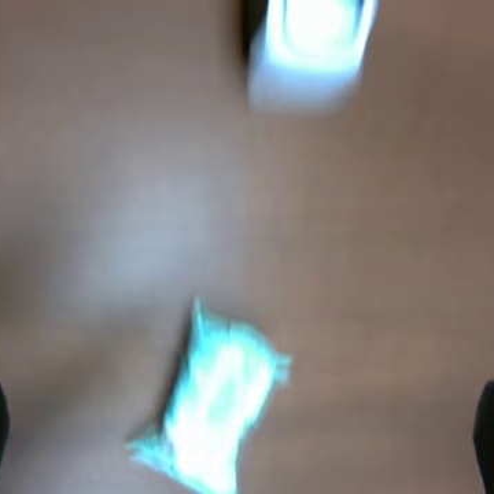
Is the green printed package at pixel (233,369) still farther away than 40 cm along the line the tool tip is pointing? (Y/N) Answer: N
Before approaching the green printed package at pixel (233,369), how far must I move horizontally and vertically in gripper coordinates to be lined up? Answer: 0.1 cm right, 14.0 cm down
